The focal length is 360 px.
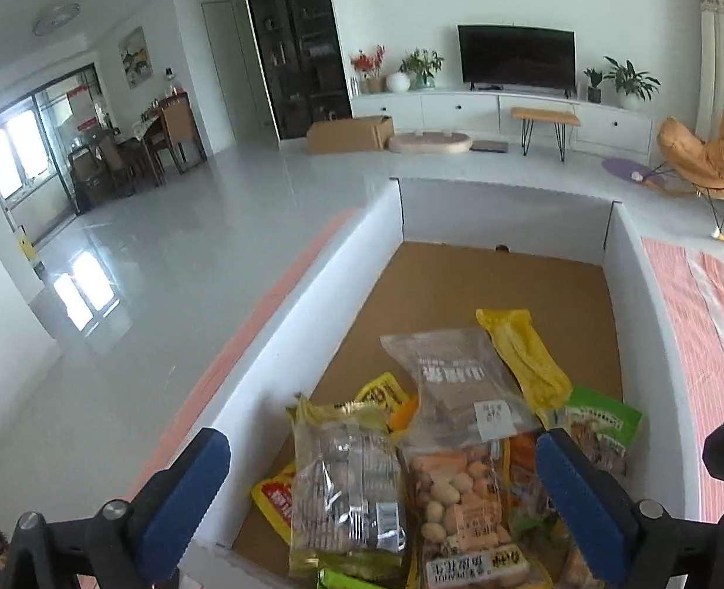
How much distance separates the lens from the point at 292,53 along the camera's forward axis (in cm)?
266.8

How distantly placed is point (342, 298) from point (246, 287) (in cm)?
132.0

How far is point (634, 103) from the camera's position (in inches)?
72.34

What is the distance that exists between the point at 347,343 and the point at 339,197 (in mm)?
1849

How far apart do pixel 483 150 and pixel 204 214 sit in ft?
6.562

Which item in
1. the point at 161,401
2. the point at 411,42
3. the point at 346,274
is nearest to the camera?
the point at 346,274

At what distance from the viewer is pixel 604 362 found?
28.4 centimetres

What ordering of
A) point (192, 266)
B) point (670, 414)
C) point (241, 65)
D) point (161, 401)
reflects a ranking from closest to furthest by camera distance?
1. point (670, 414)
2. point (161, 401)
3. point (192, 266)
4. point (241, 65)

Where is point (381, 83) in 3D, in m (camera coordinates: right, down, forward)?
(0.145, -1.789, 2.702)

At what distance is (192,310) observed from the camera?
1525 mm

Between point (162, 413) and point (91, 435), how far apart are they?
380 mm

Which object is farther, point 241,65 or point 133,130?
point 241,65

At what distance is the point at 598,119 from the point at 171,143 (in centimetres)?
388.3

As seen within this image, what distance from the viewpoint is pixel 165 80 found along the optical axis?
3173mm

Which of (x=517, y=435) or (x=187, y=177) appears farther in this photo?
(x=187, y=177)

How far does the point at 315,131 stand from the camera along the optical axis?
2653 millimetres

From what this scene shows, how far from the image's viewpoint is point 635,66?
5.553 feet

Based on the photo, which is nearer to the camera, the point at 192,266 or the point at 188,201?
the point at 192,266

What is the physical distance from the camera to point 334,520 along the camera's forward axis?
0.158m

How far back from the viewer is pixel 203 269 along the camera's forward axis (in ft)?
5.833

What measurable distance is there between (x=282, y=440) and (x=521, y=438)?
0.603 ft

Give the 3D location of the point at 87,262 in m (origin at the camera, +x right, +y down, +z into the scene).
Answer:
(-2.171, -0.306, 2.258)

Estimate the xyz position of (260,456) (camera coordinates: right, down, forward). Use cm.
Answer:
(-7.8, 12.0, 24.7)
